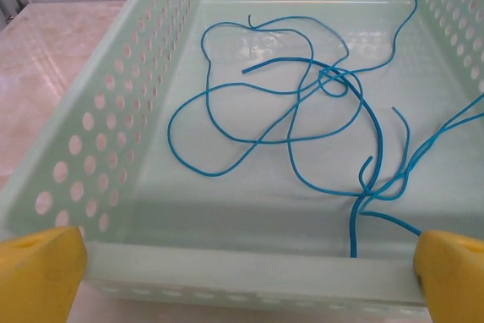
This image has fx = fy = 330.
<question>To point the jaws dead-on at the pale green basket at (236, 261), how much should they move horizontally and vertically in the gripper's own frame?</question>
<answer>Left 0.4 centimetres, then down 0.9 centimetres.</answer>
